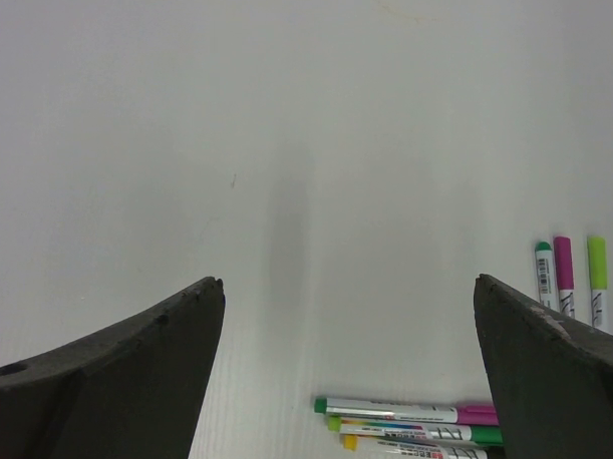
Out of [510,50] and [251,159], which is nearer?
[251,159]

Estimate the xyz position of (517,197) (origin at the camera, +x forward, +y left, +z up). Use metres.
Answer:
(0.334, -0.171, 0.026)

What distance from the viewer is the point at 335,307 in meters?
0.309

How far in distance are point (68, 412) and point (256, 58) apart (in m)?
0.319

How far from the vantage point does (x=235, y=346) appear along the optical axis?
0.986 ft

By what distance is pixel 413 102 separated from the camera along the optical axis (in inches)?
13.63

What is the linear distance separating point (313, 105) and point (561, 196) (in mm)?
216

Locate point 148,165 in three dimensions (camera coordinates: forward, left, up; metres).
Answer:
(0.323, 0.111, 0.046)

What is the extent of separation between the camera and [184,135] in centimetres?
32.9

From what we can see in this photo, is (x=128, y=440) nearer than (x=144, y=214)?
Yes

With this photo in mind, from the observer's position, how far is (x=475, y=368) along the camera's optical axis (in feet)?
1.002

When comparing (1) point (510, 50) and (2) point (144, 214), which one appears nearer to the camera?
(2) point (144, 214)

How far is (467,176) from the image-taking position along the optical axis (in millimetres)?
336

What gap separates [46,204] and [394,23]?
30.0cm

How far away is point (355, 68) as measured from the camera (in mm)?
349

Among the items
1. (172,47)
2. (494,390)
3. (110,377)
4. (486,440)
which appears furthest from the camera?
(172,47)

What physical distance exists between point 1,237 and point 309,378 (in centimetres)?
22.6

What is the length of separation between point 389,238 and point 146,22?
9.83 inches

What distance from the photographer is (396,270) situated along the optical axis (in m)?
0.317

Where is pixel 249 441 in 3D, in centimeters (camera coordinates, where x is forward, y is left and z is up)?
(28.9, 3.7, -14.0)

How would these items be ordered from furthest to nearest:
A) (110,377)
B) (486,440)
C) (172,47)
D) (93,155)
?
1. (172,47)
2. (93,155)
3. (486,440)
4. (110,377)

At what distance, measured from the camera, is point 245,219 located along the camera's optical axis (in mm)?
319

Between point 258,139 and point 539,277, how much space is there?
0.241m
